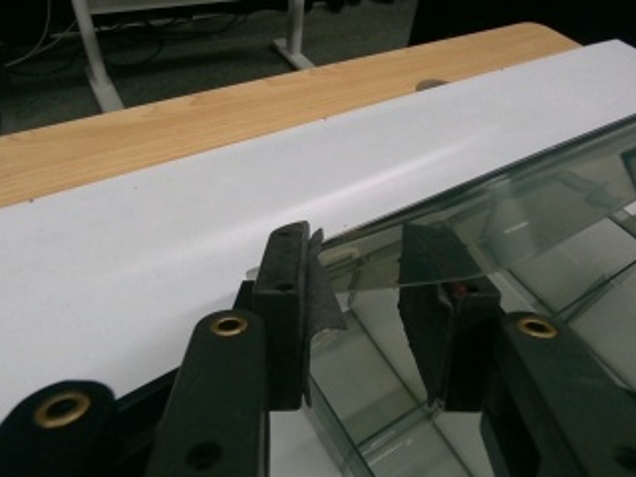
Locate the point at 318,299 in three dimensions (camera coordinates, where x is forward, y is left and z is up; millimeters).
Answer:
(91, 0, -13)

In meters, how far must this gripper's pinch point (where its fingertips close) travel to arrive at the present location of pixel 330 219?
0.15

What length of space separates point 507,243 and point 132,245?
8.16 inches

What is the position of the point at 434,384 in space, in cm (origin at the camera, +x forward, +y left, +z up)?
(8.2, -2.2, -2.8)

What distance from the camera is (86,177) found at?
291 millimetres

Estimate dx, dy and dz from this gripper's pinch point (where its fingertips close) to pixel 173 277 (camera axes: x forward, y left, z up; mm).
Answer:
(110, 84, -13)

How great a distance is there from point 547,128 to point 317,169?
0.673 ft

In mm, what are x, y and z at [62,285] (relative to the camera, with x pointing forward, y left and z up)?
(214, 128, -23)

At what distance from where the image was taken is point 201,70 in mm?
1655

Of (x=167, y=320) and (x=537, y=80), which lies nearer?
(x=167, y=320)

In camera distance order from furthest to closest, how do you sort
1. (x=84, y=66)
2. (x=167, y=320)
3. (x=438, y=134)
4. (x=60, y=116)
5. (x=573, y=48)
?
(x=84, y=66)
(x=60, y=116)
(x=573, y=48)
(x=438, y=134)
(x=167, y=320)

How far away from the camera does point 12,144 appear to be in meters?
0.30

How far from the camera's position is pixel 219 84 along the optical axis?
1607 mm

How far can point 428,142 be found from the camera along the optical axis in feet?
1.06

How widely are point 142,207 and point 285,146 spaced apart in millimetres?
106

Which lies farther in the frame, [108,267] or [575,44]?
[575,44]

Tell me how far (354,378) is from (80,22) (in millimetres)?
1512

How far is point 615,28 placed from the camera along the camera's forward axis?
80.5 centimetres

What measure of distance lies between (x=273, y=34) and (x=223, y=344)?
207.5cm

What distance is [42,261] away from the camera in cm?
22.1

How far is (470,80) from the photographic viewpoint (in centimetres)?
39.3

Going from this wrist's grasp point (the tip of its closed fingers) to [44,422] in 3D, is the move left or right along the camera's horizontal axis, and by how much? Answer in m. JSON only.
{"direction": "left", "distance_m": 0.043}

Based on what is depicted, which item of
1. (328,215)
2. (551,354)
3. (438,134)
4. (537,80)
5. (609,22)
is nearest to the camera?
(551,354)

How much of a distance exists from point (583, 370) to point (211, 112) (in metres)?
0.34

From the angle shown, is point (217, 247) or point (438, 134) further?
point (438, 134)

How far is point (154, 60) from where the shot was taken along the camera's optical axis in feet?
5.46

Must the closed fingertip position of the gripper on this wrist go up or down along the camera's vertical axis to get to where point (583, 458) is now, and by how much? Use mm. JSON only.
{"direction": "down", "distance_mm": 16}
